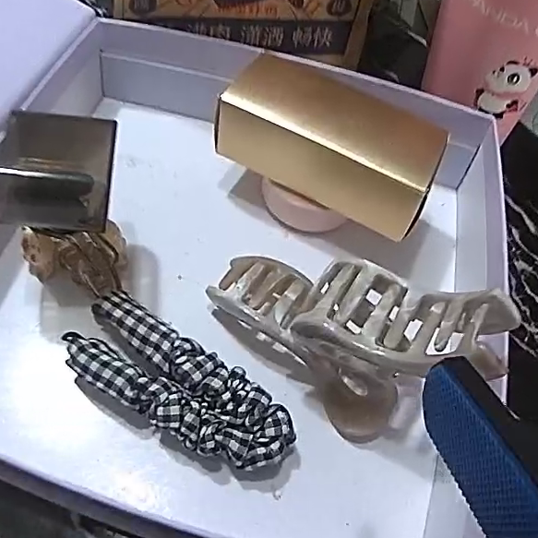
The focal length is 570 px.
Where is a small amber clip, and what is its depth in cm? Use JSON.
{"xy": [75, 257], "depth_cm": 24.4}
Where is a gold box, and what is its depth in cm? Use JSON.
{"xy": [328, 147], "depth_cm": 23.4}
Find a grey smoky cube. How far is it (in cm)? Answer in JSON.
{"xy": [56, 179], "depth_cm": 19.9}
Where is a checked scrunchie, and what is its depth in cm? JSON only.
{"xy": [190, 400], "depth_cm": 19.6}
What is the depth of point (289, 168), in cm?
25.4
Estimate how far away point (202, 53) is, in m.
0.294
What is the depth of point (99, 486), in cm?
19.6
